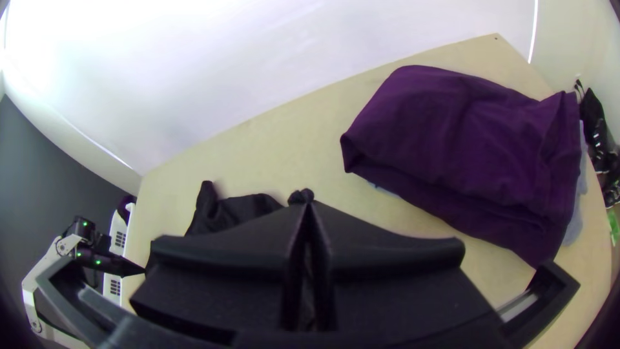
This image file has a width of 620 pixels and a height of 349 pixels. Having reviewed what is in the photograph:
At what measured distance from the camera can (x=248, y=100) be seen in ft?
1.991

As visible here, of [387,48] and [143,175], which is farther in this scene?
[143,175]

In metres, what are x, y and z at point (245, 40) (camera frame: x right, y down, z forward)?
(-0.152, -0.250, 0.457)

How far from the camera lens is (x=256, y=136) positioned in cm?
45.9

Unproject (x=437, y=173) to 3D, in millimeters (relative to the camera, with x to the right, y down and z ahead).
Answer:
(134, 27, 205)

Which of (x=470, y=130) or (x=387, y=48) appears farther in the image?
(x=387, y=48)

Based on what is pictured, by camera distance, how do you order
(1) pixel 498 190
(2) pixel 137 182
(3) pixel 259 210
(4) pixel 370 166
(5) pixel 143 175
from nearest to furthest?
(1) pixel 498 190 < (4) pixel 370 166 < (3) pixel 259 210 < (5) pixel 143 175 < (2) pixel 137 182

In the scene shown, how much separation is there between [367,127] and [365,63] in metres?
0.332

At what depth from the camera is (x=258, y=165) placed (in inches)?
16.17

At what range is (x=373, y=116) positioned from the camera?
0.807 ft

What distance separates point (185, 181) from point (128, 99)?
15.42 inches

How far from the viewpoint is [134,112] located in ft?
2.005

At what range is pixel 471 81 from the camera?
0.217 m

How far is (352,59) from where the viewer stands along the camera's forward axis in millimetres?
502

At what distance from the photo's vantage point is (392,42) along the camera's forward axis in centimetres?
45.9

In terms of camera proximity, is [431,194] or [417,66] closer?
[431,194]

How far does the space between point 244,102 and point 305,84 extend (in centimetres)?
18.5

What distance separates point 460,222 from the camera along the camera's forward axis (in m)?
0.190

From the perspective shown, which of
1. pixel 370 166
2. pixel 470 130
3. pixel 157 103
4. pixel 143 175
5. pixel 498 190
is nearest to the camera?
pixel 498 190

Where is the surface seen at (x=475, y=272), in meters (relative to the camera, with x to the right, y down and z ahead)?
(0.184, 0.139, 0.167)

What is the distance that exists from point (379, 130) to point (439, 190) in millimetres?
96

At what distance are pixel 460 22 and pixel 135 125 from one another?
43.52 inches

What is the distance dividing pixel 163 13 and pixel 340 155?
20.18 inches
